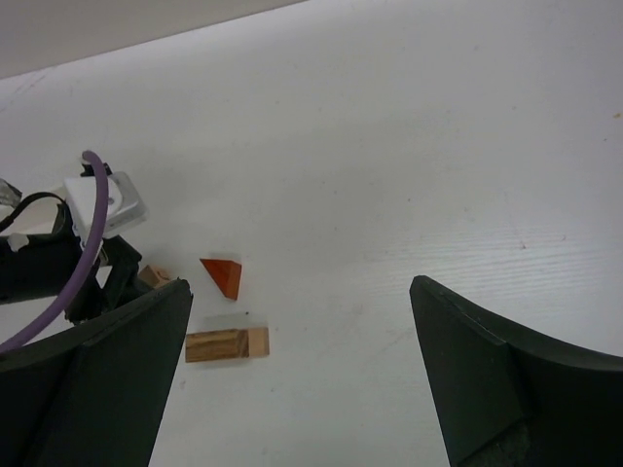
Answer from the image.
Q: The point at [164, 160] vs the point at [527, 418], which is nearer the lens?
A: the point at [527, 418]
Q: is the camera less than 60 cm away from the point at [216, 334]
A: yes
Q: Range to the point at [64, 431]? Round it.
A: 7 cm
